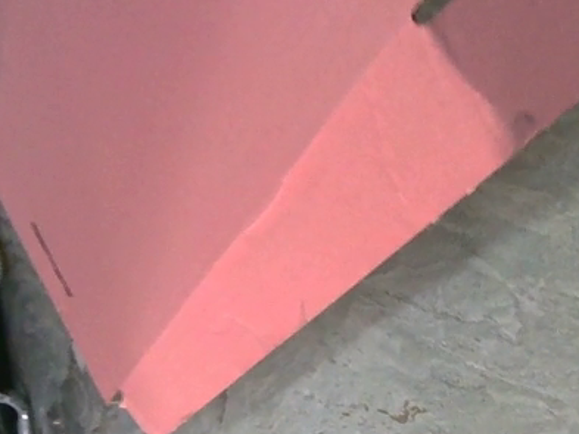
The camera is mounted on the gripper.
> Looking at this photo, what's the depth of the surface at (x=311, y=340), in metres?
0.163
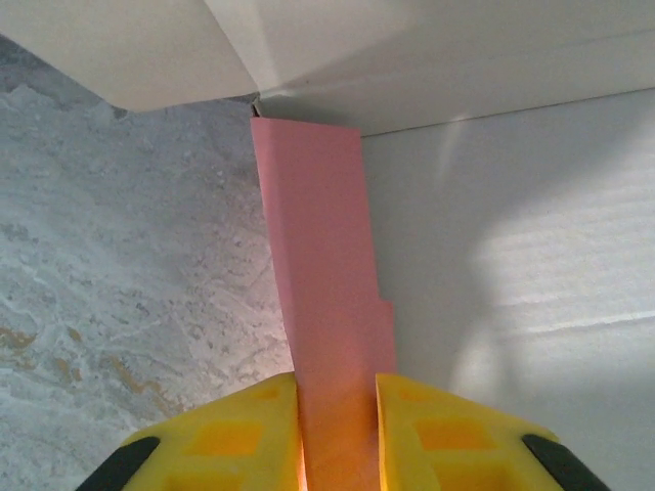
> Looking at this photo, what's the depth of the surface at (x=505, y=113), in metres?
0.119
